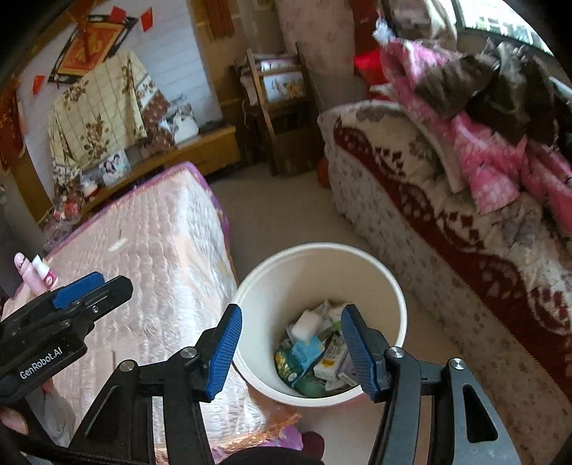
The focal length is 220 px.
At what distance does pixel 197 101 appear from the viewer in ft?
4.197

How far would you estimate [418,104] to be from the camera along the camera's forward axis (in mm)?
354

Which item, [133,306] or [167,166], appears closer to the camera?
[133,306]

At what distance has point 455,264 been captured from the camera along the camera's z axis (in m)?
0.347

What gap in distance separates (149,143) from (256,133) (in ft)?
2.733

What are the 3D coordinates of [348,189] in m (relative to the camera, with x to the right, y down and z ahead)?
(0.226, -0.237, 0.773)

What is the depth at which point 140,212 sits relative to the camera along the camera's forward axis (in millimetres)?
487

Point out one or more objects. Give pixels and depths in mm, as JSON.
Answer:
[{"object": "round white plastic bin", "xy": [389, 286], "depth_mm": 302}]

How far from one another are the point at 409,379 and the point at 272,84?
1.468 metres

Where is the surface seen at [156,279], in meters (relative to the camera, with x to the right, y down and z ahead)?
(-0.194, 0.039, 0.285)

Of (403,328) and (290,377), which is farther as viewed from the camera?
(290,377)

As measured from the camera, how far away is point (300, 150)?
1301 mm

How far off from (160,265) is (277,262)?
0.644ft

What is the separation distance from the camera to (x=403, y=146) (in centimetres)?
43.9

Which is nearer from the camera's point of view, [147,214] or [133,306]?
[133,306]

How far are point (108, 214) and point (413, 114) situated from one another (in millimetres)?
973

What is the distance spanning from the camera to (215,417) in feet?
0.503

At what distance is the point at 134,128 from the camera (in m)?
1.019
